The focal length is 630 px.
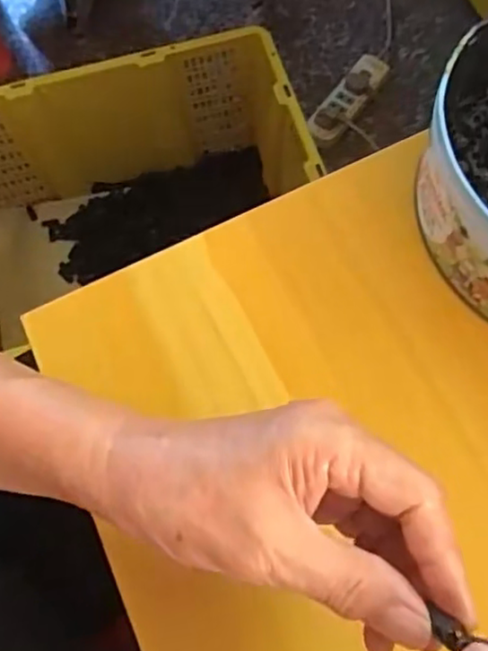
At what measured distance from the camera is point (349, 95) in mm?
963

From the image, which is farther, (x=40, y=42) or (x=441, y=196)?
(x=40, y=42)

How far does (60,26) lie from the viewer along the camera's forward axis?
1115mm

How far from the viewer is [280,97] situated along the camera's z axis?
29.32 inches

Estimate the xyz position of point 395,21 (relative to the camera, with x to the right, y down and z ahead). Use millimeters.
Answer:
(278, -562, 1085)

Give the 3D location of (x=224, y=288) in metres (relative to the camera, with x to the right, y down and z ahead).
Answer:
(-0.010, -0.022, 0.358)

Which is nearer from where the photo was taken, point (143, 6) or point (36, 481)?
point (36, 481)

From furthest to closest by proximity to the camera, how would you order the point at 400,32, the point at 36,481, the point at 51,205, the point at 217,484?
the point at 400,32
the point at 51,205
the point at 36,481
the point at 217,484

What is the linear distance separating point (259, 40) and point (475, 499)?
2.133 feet

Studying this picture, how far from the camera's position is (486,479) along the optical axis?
1.065 feet

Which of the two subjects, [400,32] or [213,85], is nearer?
[213,85]

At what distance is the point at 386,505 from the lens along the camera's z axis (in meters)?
0.231

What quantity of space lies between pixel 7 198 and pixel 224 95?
1.146 feet

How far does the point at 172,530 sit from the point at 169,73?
706 mm

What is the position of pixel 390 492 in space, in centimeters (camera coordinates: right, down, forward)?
(5.2, 5.8, 22.8)

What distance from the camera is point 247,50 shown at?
78.8 cm

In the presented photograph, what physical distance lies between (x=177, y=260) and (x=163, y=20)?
36.59 inches

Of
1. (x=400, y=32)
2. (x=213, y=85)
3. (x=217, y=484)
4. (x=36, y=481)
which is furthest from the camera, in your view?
(x=400, y=32)

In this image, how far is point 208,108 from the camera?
88.4 cm

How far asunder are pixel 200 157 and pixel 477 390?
742mm

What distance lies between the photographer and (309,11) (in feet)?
3.486

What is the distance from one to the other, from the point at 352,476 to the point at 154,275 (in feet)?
0.594

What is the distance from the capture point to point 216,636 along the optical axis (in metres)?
0.328
